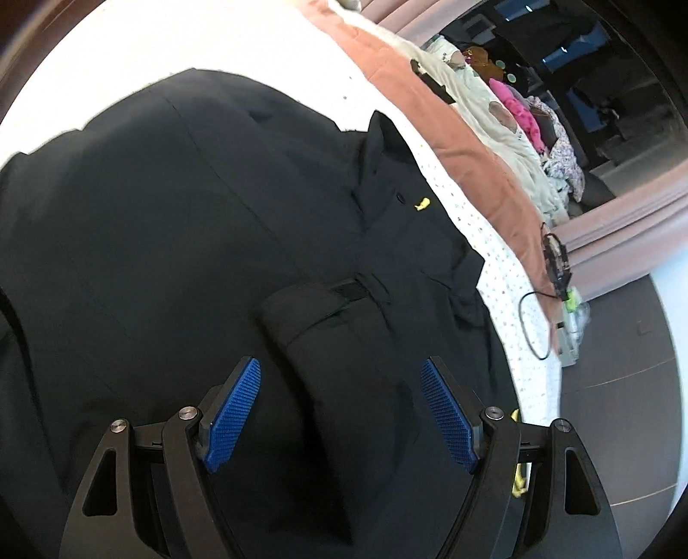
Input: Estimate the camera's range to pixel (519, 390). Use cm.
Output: About 37.6 centimeters from the camera.
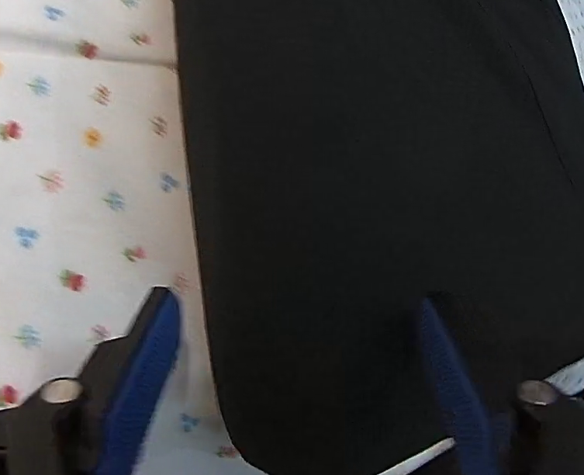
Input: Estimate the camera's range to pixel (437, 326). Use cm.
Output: About 10.0 centimeters from the camera.
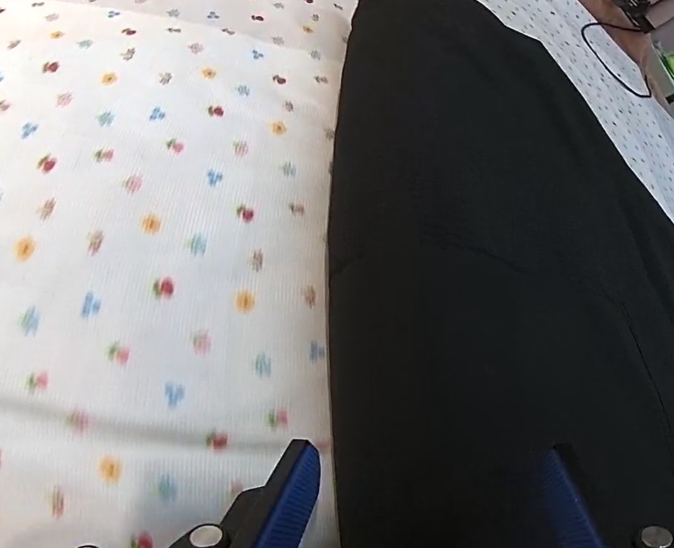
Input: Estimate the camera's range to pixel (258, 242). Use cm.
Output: About 18.8 centimeters from the camera.
